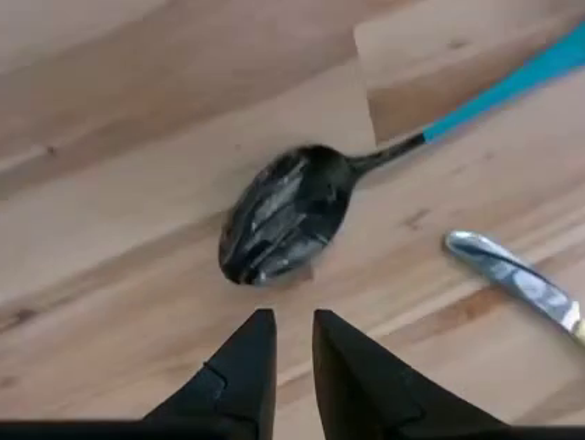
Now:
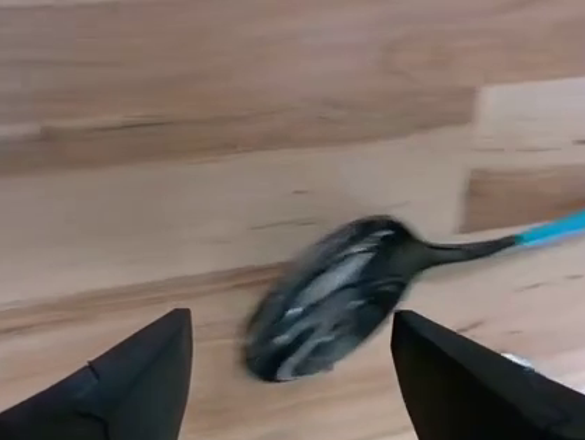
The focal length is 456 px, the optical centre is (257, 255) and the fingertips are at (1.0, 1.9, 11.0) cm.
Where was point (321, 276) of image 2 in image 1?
[262, 205]
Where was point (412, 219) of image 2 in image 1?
[330, 142]
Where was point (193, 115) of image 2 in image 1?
[147, 109]
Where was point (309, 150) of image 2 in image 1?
[236, 112]
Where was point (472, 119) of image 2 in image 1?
[355, 54]
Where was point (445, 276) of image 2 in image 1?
[379, 180]
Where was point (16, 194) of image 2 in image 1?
[41, 198]
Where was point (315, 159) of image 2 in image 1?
[242, 117]
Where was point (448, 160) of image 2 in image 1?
[347, 89]
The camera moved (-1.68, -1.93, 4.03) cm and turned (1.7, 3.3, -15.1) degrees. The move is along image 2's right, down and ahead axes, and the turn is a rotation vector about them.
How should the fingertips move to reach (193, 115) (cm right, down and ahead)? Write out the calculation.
Same point in image 1: (147, 109)
Lens distortion: small
Corrected for the turn = (147, 109) rotated by (-1.7, -3.3, 15.1) degrees = (161, 95)
Disparity in x = 161 − 193 = -32 px
Pixels from centre = 161 − 257 = -96 px
Depth = (focal length × move right − pixels from centre × move ahead) / disparity = (456 × (-1.68) − (-96) × 4.03) / (-32) = (-766.08 − (-386.88)) / (-32) = -379.2 / (-32) = 11.8 cm
Right of the camera = (x − centre x) × depth / focal length = (193 − 257) × 11.8 / 456 = -1.7 cm
Down from the camera = (y − centre y) × depth / focal length = (115 − 255) × 11.8 / 456 = -3.6 cm
Offset = (right, down, depth) − fingertips = (-1.7, -3.6, 11.8) − (1.0, 1.9, 11.0) = (-2.7, -5.5, 0.8) cm
Would closing now pinch that exact spot? no
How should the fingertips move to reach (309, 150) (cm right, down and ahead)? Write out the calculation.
Same point in image 1: (236, 112)
Lens distortion: small
Corrected for the turn = (236, 112) rotated by (-1.7, -3.3, 15.1) degrees = (246, 122)
Disparity in x = 246 − 309 = -63 px
Pixels from centre = 246 − 257 = -11 px
Depth = (focal length × move right − pixels from centre × move ahead) / disparity = (456 × (-1.68) − (-11) × 4.03) / (-63) = (-766.08 − (-44.33)) / (-63) = -721.75 / (-63) = 11.5 cm
Right of the camera = (x − centre x) × depth / focal length = (309 − 257) × 11.5 / 456 = 1.3 cm
Down from the camera = (y − centre y) × depth / focal length = (150 − 255) × 11.5 / 456 = -2.6 cm
Offset = (right, down, depth) − fingertips = (1.3, -2.6, 11.5) − (1.0, 1.9, 11.0) = (0.3, -4.5, 0.5) cm
Would closing now pinch that exact spot? no
